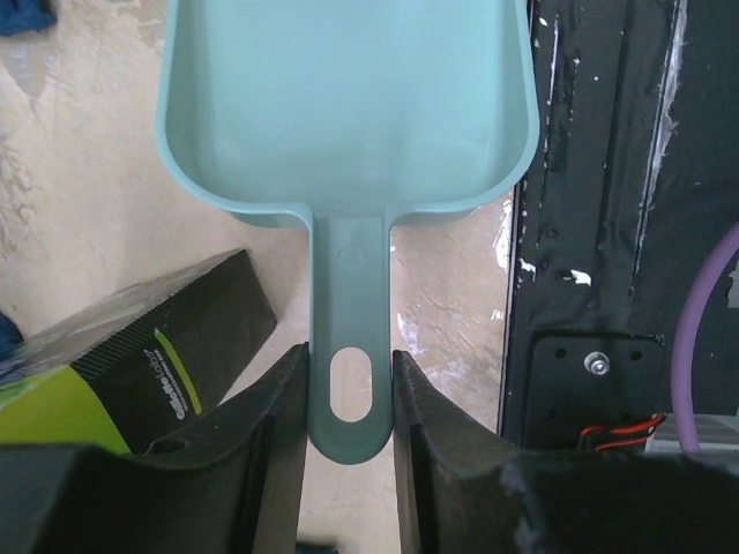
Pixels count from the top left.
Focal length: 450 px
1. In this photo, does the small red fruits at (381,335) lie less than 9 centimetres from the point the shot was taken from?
I can't tell, because I don't see any small red fruits.
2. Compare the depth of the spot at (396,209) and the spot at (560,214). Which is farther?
The spot at (560,214).
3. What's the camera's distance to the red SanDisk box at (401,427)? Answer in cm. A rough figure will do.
I can't spot any red SanDisk box.
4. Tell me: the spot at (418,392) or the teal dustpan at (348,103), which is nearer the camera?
The spot at (418,392) is nearer.
